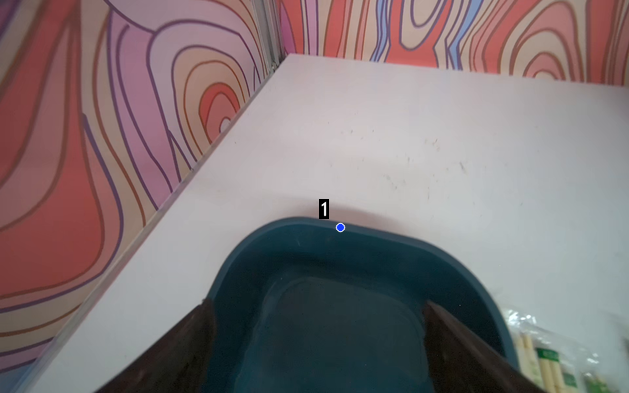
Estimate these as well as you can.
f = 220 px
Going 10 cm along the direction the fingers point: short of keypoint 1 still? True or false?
false
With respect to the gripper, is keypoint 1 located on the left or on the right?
right
